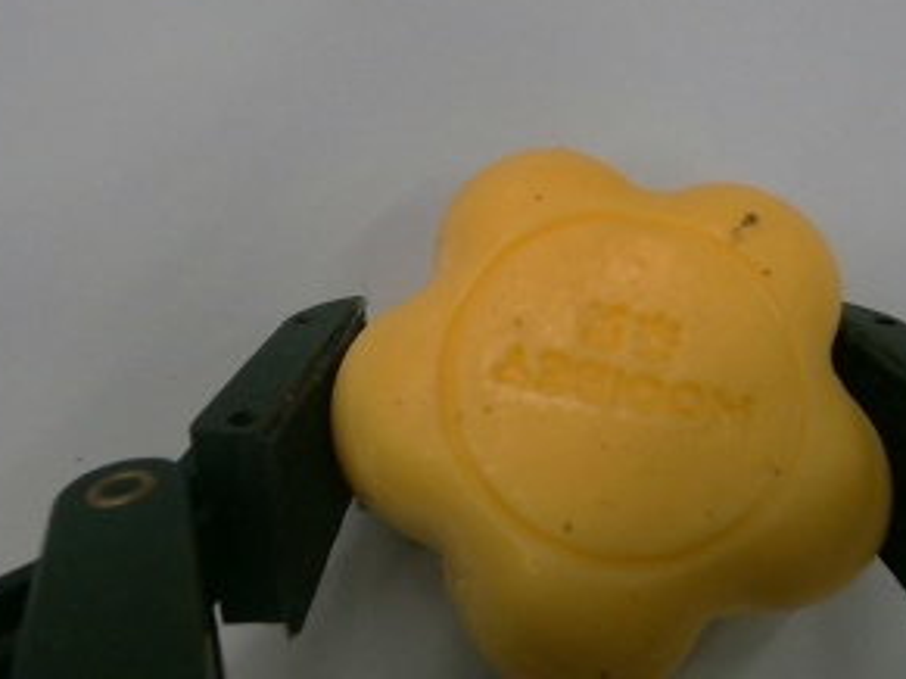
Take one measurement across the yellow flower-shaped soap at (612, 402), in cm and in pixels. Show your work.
True size ~ 5.5 cm
Edge pixels: (381, 516), (839, 291)
Apparent size = sqrt((839 - 381)**2 + (516 - 291)**2) = 510 px
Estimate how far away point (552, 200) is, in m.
0.074
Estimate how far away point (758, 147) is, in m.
0.120
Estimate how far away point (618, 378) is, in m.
0.066
